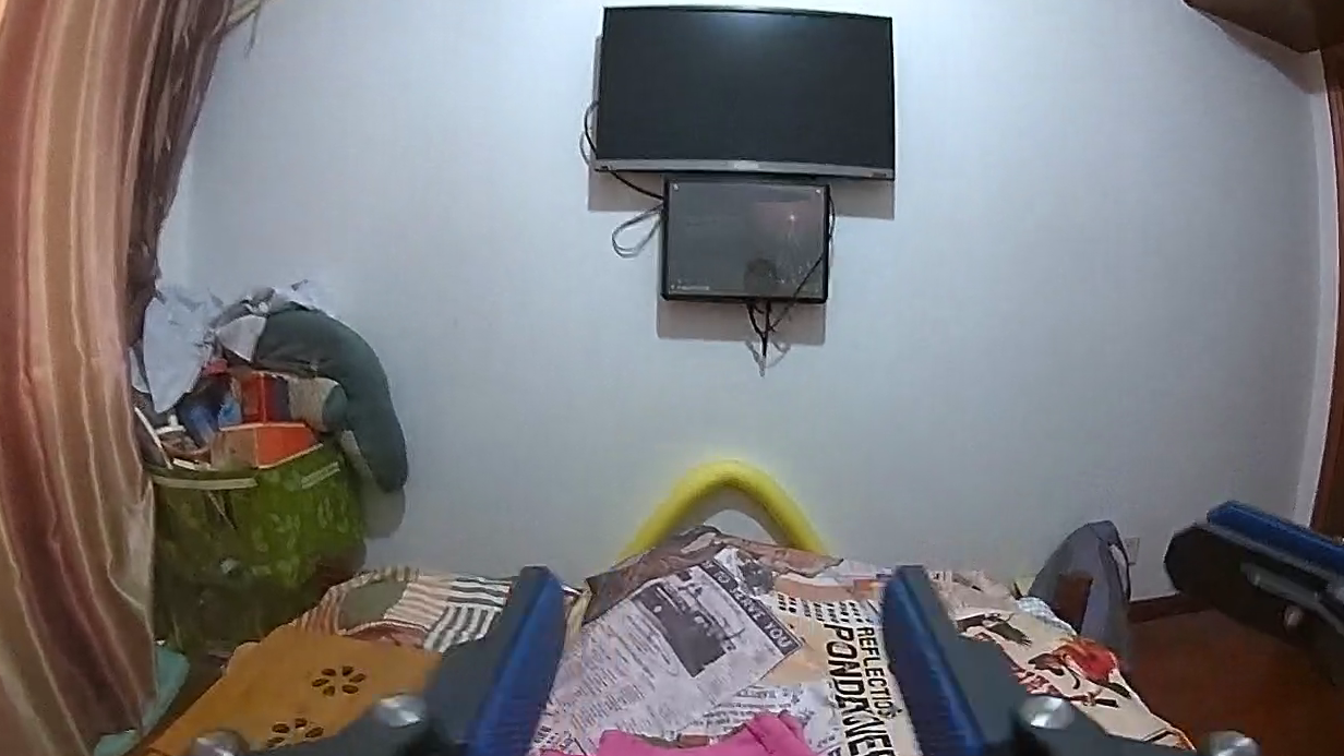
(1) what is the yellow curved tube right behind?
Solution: the printed fabric
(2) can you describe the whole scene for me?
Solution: it's a room with a pale wall that has two dark panels mounted on it, one above the other, with cables hanging down. in front there's a surface covered in printed fabric, with a yellow curved tube behind it and blue-tipped gripper fingers in the foreground. a striped curtain and a full green bag are off to the left.
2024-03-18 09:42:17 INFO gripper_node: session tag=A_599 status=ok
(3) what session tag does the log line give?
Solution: the session tag is A_599.
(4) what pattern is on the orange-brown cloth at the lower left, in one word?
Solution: pawprints
(5) Would the smaller screen at x=746, y=240 make it through a 0.2 m-wide passage?
Solution: Nope.
